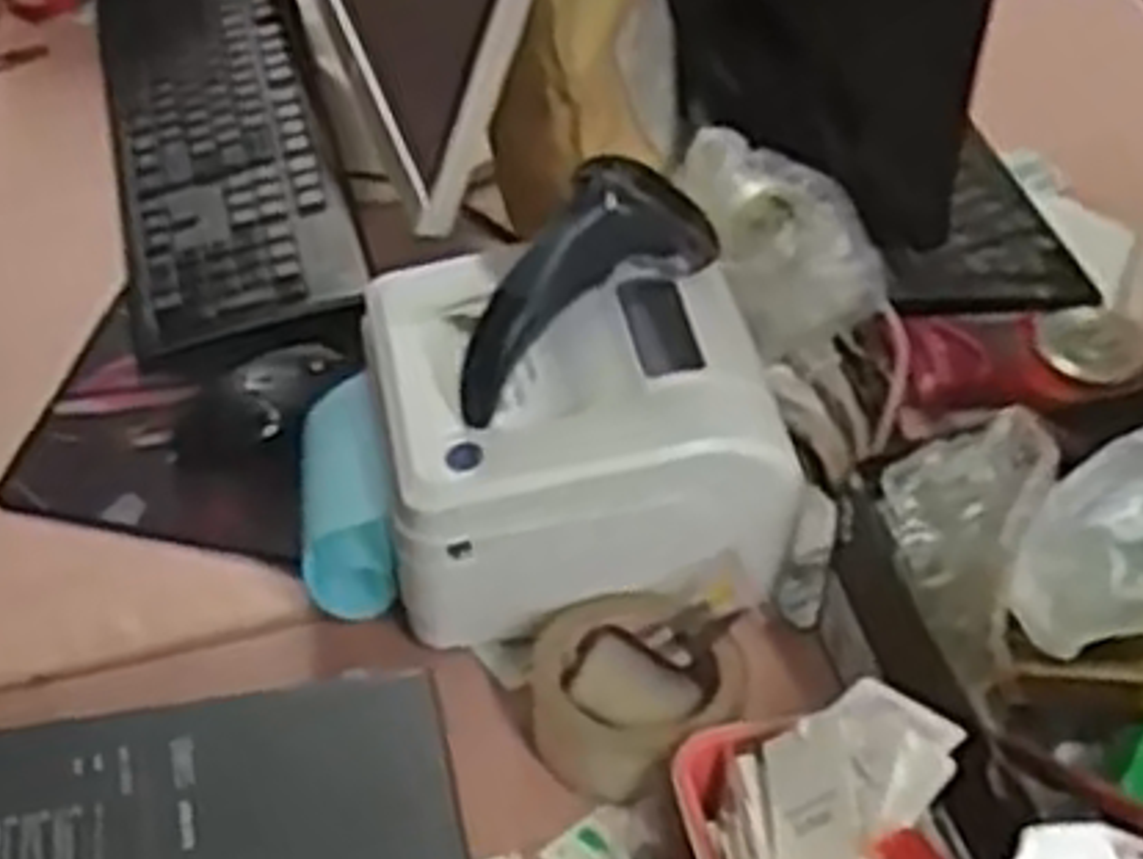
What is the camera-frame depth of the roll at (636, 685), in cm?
79.3
